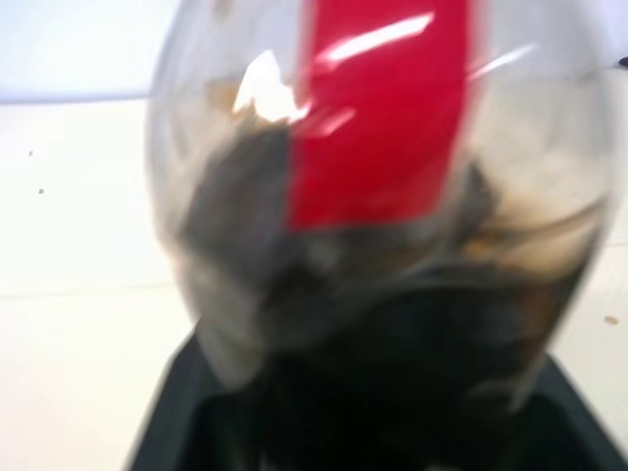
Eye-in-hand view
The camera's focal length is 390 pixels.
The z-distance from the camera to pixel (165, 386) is 6.7 cm.
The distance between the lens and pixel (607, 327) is 16.3 cm.
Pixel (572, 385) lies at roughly 6.9 cm from the camera.
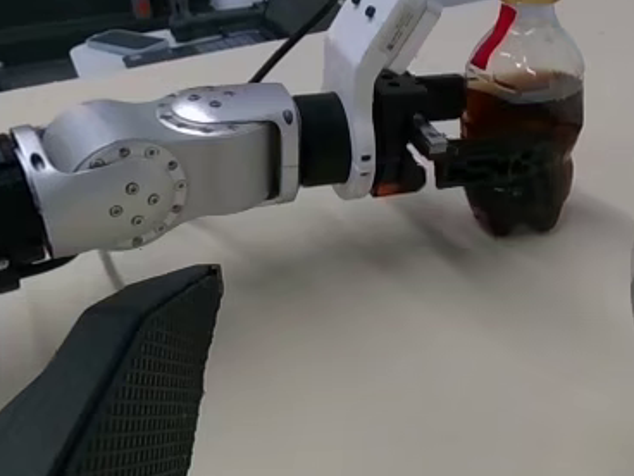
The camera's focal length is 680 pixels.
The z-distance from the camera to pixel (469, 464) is 26.9 cm.
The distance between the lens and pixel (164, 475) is 8.1 cm.
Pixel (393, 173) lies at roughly 36.7 cm from the camera.
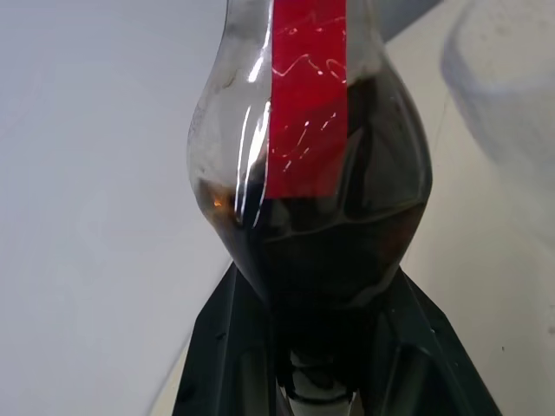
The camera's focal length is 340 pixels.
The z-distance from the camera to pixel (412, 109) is 6.6 cm.
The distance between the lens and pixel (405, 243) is 6.5 cm.
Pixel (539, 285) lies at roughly 20.0 cm from the camera.
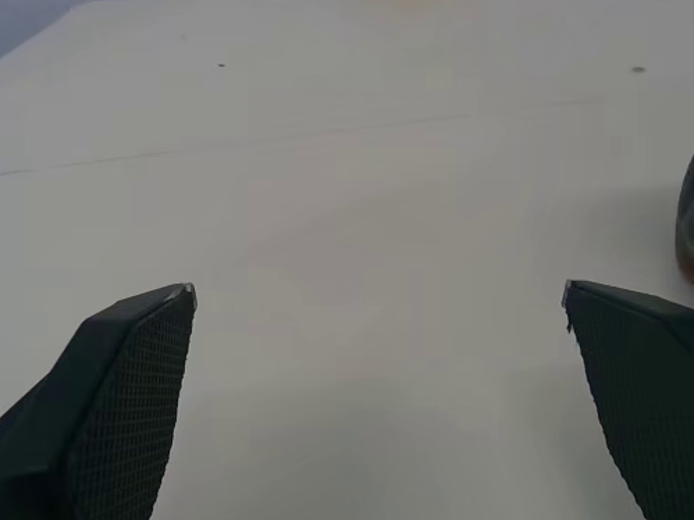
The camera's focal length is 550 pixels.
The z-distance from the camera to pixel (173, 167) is 27.1 cm.
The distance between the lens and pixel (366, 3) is 44.1 cm.
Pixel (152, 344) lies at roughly 8.0 cm from the camera.
